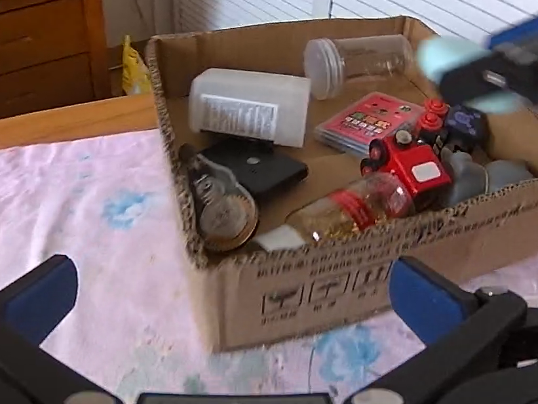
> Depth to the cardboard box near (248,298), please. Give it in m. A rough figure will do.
0.21 m
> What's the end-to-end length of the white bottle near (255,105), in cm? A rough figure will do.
8 cm
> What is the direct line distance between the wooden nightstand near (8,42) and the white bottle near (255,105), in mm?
867 mm
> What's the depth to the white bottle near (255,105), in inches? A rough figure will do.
13 in
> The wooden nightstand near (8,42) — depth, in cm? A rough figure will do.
100 cm
